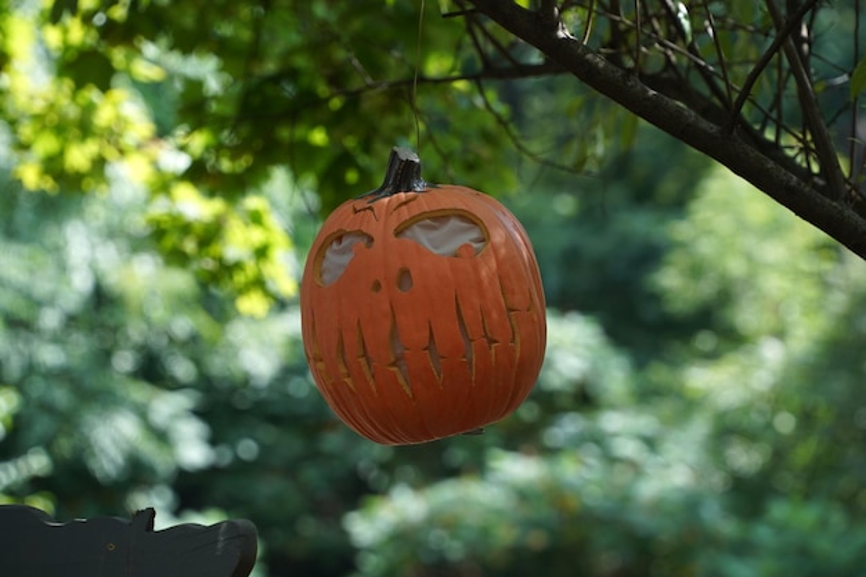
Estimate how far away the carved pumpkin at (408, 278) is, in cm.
303.3
